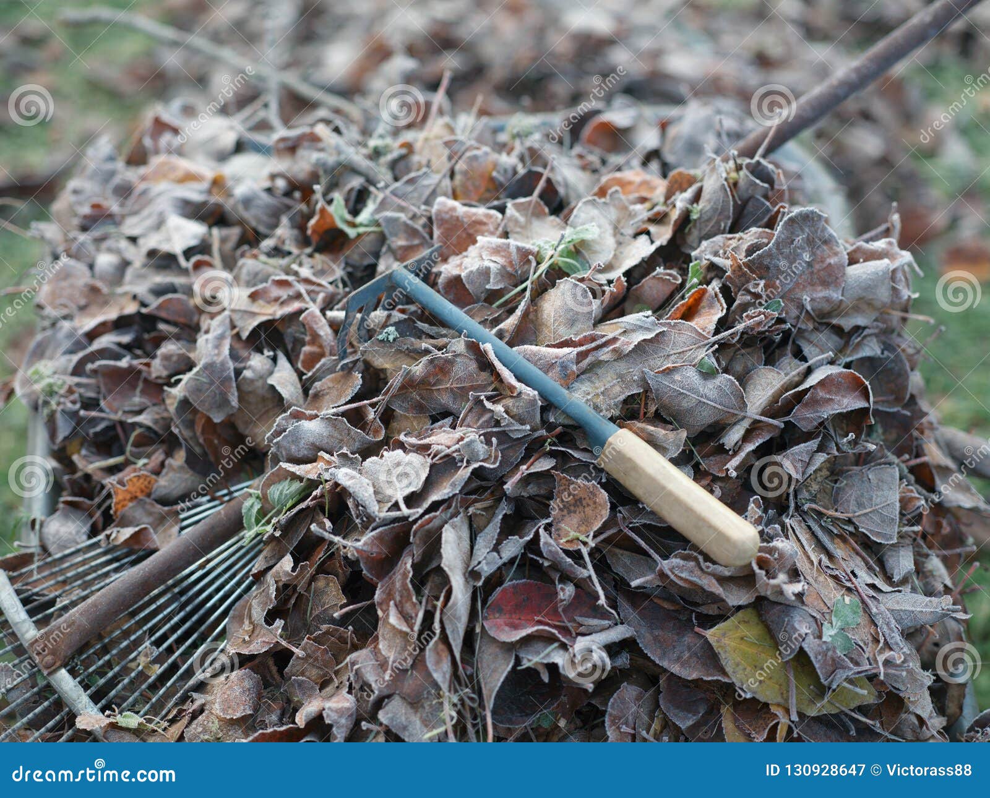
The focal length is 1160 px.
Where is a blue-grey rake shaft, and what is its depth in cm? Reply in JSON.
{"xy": [508, 357], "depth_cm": 67.9}
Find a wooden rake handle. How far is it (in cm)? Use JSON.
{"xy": [133, 586], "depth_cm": 71.6}
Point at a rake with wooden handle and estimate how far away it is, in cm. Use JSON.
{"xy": [599, 431], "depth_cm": 65.1}
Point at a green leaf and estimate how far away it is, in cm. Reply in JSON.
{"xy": [771, 669], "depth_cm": 63.2}
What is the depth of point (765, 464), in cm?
68.7
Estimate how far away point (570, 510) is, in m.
0.65
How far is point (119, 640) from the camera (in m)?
0.73
